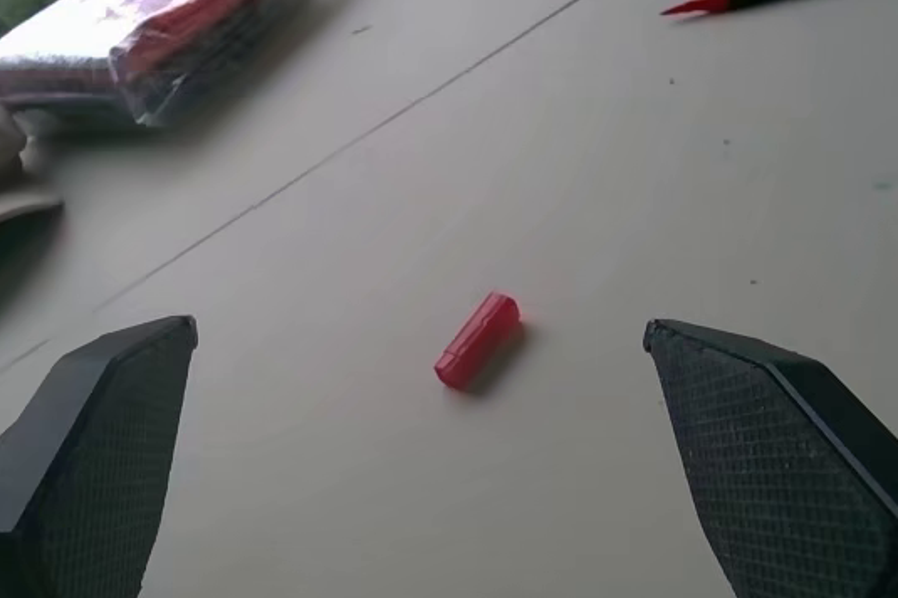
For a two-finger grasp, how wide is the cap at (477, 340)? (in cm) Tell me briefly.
A grasp on the cap at (477, 340) requires a jaw opening of about 1.3cm.
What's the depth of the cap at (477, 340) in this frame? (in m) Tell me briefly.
The cap at (477, 340) is at a depth of 0.186m.
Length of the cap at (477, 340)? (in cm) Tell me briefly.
At its longest, the cap at (477, 340) measures roughly 3.1cm.
